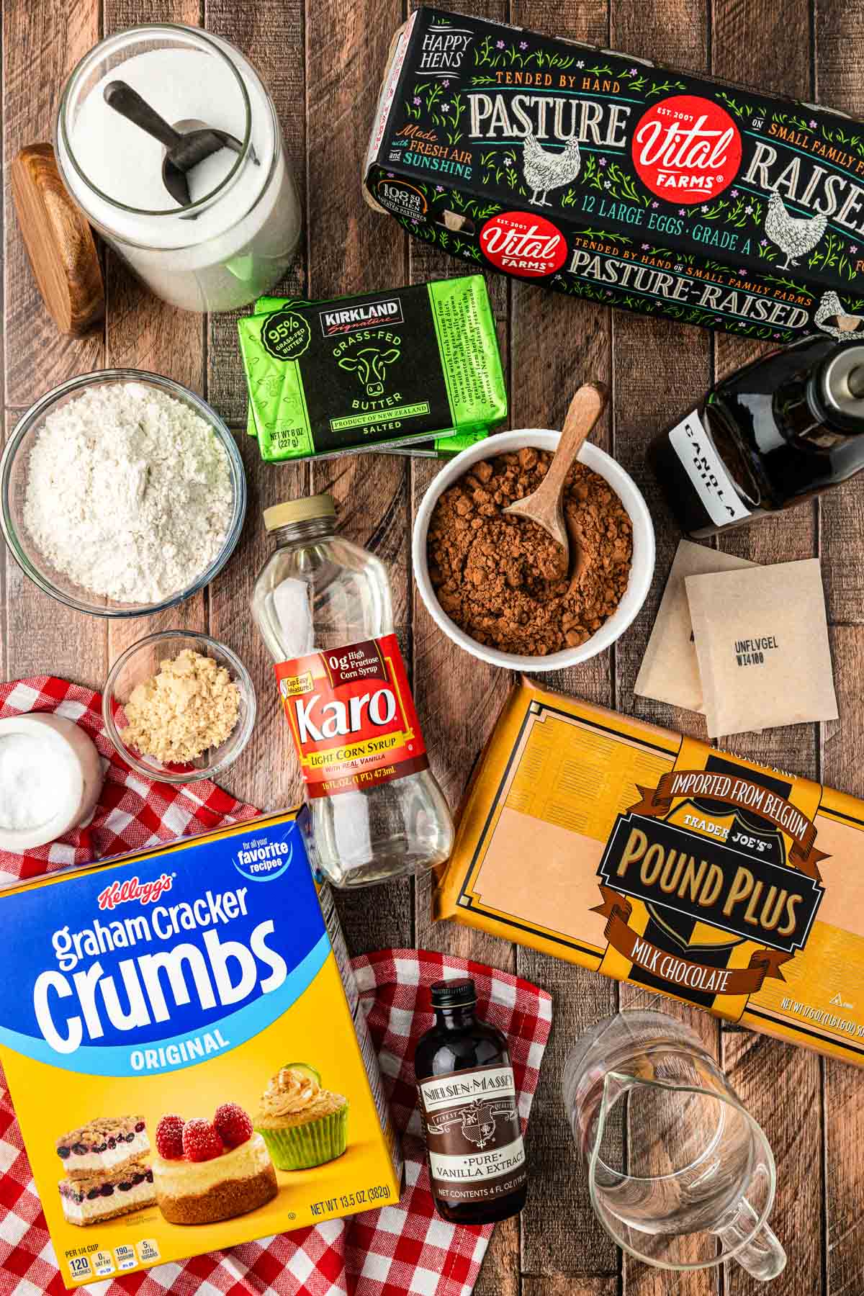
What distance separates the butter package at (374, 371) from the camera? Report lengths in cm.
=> 62.8
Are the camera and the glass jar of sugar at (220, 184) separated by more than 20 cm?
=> Yes.
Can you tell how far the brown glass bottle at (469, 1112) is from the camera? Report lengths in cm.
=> 62.4
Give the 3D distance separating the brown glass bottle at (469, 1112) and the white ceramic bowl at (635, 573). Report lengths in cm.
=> 28.5
